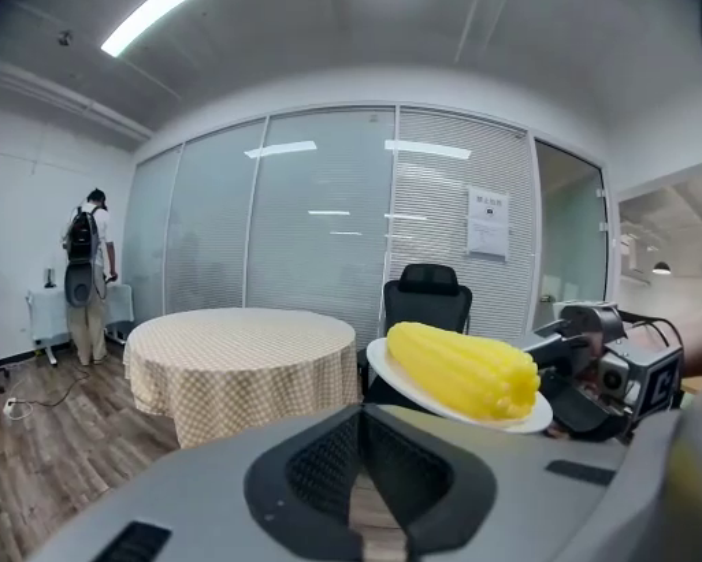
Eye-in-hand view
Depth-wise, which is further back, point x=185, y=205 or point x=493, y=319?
Point x=185, y=205 is farther.
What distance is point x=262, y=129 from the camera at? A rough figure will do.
Around 1.6 m.
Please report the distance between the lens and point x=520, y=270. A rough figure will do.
That's 1.2 m.
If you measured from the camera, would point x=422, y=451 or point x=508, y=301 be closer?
That would be point x=422, y=451.
